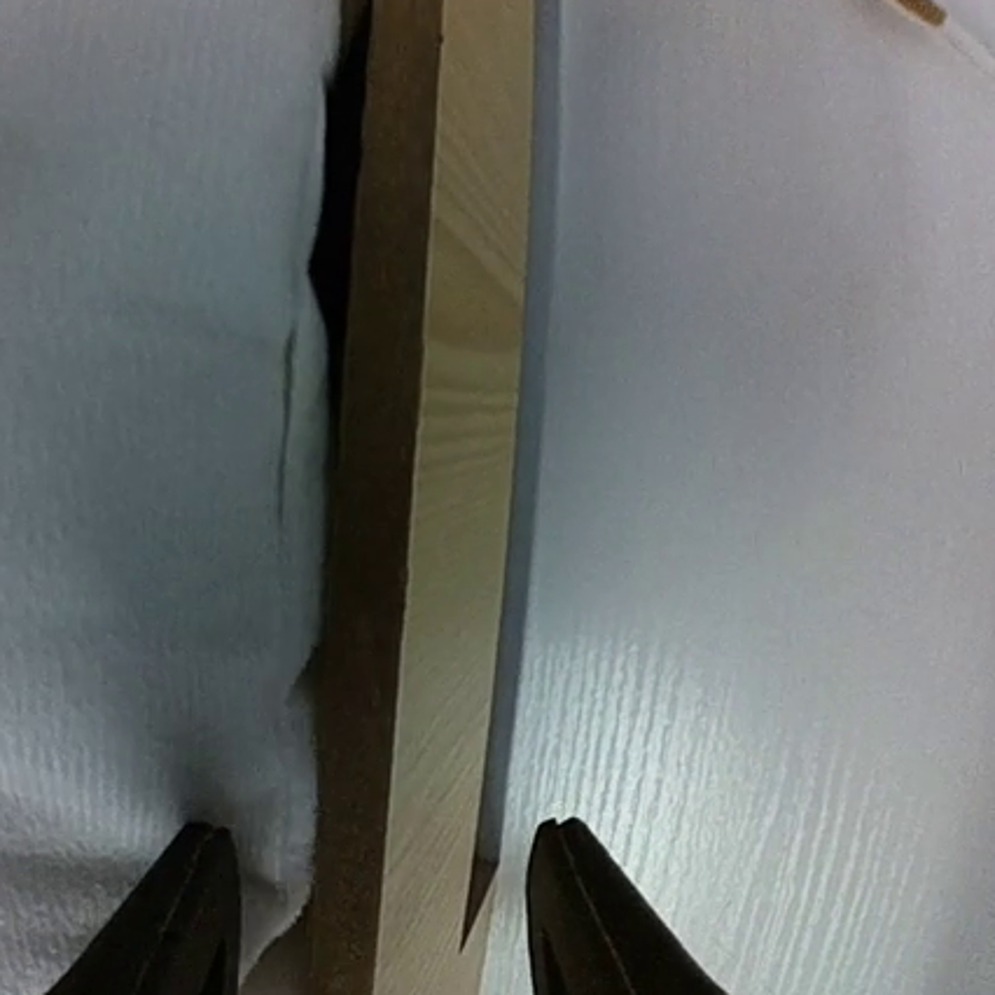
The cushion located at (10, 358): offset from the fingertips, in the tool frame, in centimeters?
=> Move the gripper 4.0 cm left, 6.2 cm up and 1.6 cm forward.
